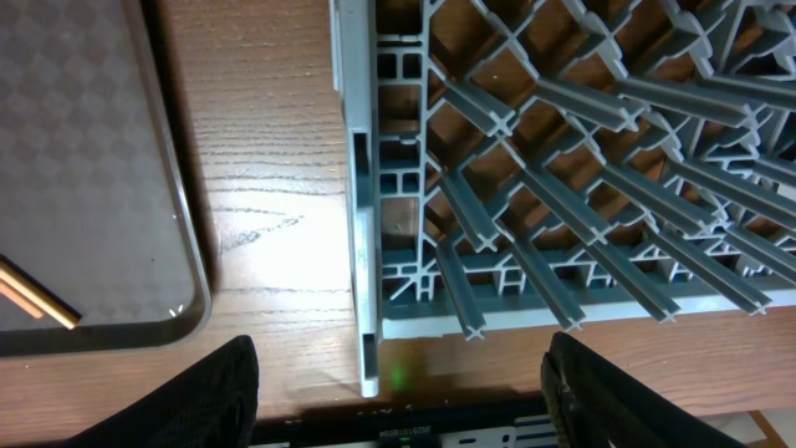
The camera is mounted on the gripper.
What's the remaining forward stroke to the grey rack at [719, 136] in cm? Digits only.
18.1
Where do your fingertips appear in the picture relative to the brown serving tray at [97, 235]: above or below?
below
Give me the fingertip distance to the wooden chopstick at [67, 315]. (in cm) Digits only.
29.2
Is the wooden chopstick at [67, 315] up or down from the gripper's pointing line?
down
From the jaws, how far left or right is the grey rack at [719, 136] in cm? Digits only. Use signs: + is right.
20.4
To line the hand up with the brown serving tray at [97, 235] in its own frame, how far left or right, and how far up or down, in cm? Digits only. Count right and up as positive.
(-19.1, -4.3)
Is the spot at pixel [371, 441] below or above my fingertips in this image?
below
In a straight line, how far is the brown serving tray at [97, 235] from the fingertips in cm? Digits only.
25.0
